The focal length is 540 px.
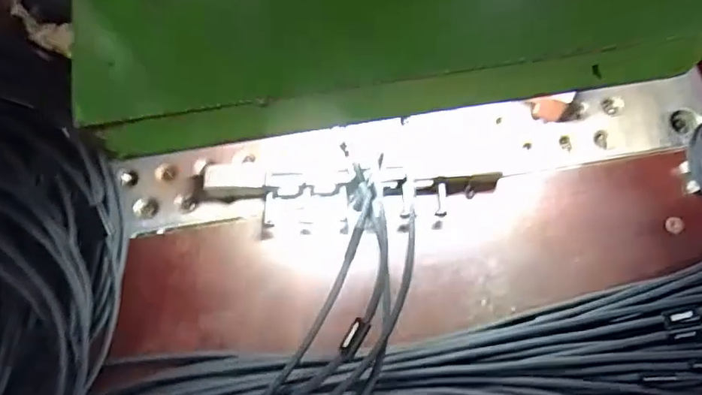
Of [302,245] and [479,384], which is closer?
[479,384]

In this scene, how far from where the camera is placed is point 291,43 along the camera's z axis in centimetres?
26.2

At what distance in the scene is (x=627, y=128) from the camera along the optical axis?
0.350 meters

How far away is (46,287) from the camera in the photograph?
270mm

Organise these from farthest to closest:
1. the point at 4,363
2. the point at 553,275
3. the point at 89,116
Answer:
the point at 553,275 → the point at 4,363 → the point at 89,116

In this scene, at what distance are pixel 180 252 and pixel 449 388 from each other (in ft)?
0.563

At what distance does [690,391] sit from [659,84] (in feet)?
0.630

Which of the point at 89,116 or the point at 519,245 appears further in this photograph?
the point at 519,245

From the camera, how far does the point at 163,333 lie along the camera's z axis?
0.998 ft

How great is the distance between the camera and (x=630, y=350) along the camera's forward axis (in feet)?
0.943

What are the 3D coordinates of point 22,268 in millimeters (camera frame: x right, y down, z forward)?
(-165, 36, 269)

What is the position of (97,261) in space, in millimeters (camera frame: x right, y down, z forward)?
(-144, 36, 303)

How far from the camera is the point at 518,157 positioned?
13.55 inches

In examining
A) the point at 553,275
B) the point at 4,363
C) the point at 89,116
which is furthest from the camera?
the point at 553,275

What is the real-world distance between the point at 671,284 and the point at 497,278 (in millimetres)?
98

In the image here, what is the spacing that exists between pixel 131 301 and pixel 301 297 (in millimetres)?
99

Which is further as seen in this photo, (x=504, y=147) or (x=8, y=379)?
(x=504, y=147)

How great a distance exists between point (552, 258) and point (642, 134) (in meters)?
0.108

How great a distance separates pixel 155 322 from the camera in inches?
12.07

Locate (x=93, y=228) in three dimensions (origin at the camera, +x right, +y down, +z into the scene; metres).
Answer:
(-0.147, 0.018, 0.306)

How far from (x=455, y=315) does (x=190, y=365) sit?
0.153 meters

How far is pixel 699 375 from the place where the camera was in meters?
0.285

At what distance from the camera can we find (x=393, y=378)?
0.279 meters
